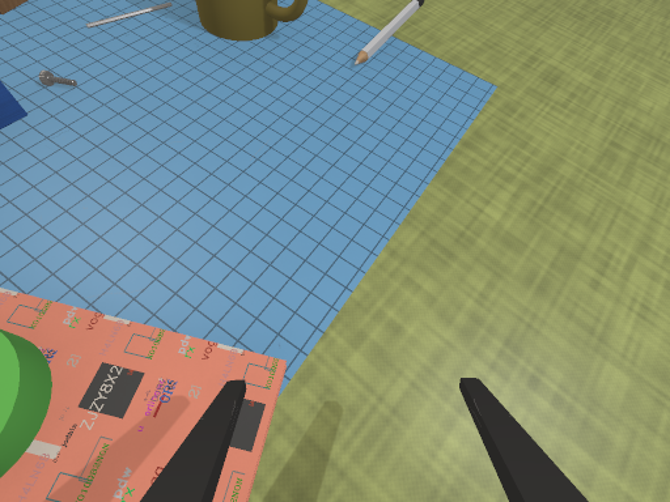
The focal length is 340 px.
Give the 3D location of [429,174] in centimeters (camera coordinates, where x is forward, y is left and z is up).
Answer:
(23.6, -6.6, 5.3)

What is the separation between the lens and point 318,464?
0.147m

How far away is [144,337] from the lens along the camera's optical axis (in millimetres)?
152

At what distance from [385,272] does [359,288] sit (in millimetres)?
19

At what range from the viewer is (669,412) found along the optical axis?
174 millimetres

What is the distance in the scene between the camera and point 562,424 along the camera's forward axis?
166 millimetres

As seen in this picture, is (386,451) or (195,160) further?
(195,160)

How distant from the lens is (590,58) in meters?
0.336

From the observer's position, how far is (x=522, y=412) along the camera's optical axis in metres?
0.166

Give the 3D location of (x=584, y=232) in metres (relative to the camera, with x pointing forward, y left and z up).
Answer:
(0.227, -0.166, 0.013)

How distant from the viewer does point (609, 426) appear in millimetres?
168

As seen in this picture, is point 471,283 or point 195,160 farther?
point 195,160

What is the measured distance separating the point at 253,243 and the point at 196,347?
0.065m

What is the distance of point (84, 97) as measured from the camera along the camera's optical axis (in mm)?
235

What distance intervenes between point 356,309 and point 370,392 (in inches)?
1.66

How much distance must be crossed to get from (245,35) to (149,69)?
0.082 meters

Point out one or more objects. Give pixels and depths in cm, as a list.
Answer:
- bolt (50, 79): 23.2 cm
- pencil (387, 32): 30.1 cm

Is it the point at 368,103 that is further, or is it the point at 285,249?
the point at 368,103
